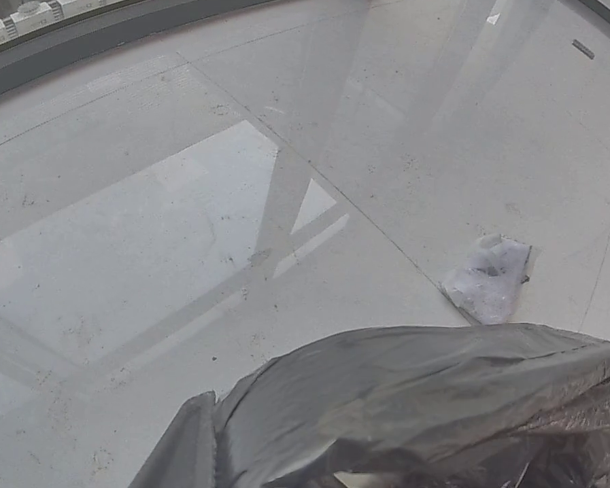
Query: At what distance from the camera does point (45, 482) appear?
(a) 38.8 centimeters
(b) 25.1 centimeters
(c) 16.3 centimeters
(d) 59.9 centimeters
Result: (b) 25.1 centimeters
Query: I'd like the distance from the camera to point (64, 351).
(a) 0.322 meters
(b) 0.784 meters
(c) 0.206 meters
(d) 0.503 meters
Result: (a) 0.322 meters
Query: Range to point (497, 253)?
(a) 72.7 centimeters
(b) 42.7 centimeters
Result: (b) 42.7 centimeters
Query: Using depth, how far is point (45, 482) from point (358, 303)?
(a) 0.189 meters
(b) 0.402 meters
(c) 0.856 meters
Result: (b) 0.402 meters
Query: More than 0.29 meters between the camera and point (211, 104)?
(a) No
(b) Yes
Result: (b) Yes
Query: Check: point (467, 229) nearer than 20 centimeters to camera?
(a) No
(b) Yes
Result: (a) No
